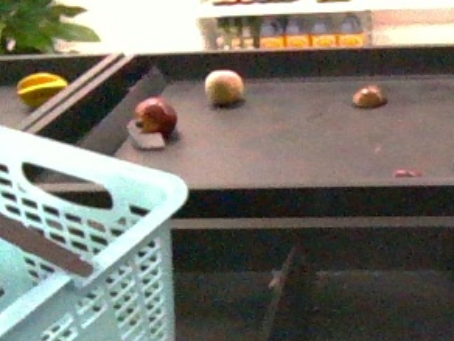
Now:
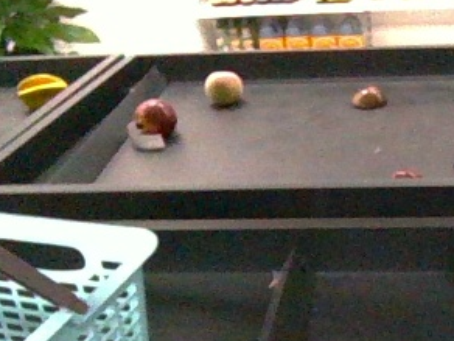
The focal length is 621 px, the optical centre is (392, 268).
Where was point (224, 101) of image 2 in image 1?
[224, 100]
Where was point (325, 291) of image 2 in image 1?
[325, 291]
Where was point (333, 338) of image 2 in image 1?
[333, 337]
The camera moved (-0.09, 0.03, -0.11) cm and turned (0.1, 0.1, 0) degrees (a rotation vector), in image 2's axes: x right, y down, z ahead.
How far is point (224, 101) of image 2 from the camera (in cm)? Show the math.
Same point in image 1: (224, 100)
Lens distortion: small
With the camera's turn undone = (224, 100) rotated by (-0.1, -0.1, 0) degrees = (223, 101)
Parallax in x = 223 − 224 = -1 px, too small to triangulate
Estimated depth ≈ 135.3 cm
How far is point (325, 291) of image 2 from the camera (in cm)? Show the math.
Same point in image 1: (325, 291)
Lens distortion: small
With the camera's turn undone = (325, 291) rotated by (-0.1, -0.1, 0) degrees = (324, 292)
Parallax in x = 324 − 325 = -1 px, too small to triangulate
Estimated depth ≈ 81.7 cm
